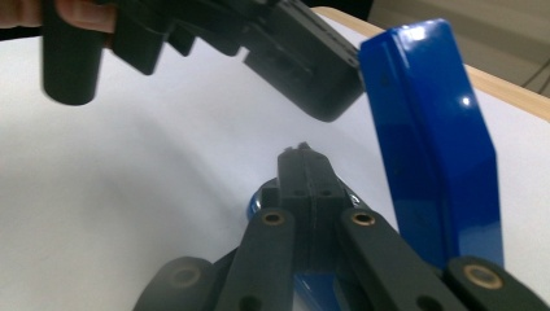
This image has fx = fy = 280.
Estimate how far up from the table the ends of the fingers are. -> about 57 mm
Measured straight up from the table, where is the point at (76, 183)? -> about 0 mm
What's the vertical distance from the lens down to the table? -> about 140 mm
